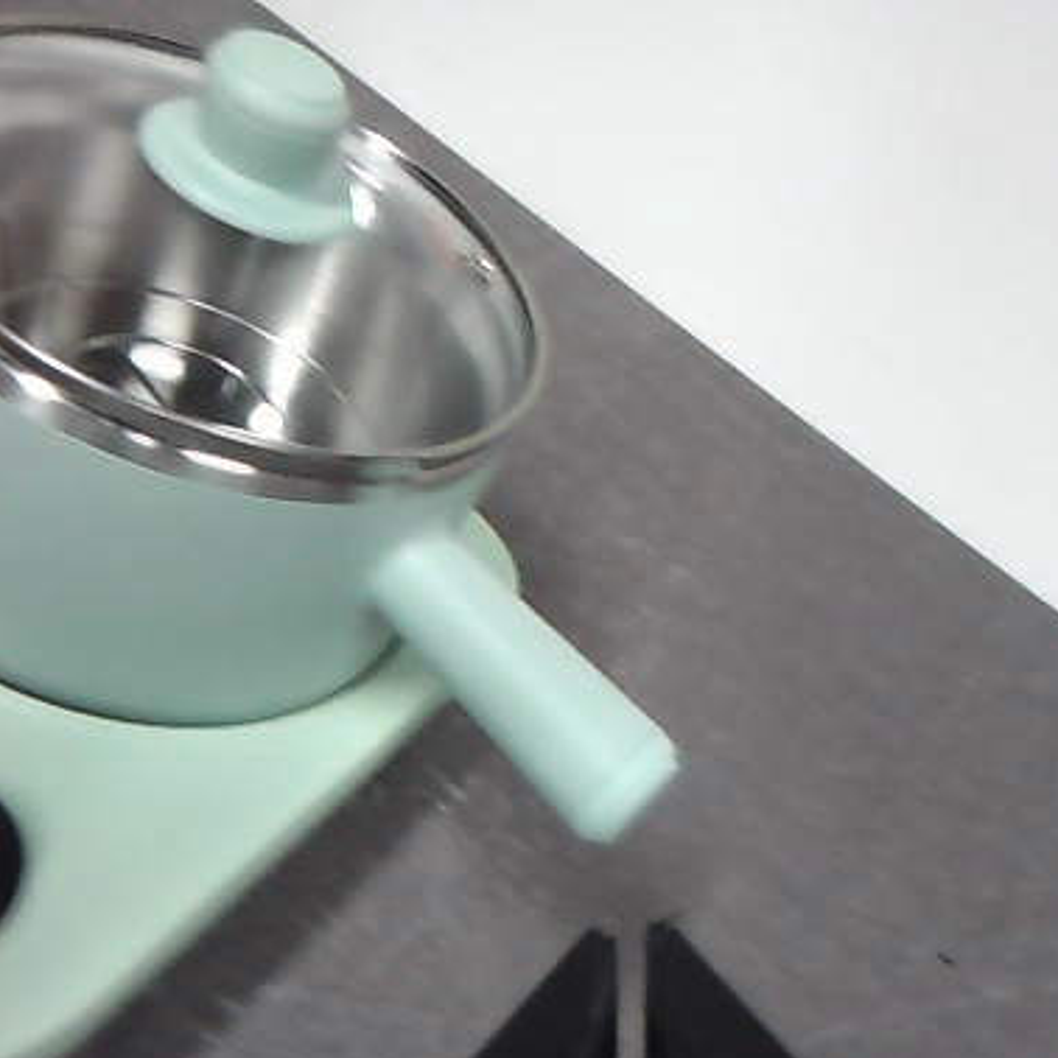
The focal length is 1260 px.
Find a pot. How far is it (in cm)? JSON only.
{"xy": [188, 365], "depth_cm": 35.1}
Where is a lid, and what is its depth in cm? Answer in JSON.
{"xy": [205, 278], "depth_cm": 33.6}
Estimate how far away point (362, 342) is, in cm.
34.7
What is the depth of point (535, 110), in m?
0.704
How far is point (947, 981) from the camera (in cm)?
46.9
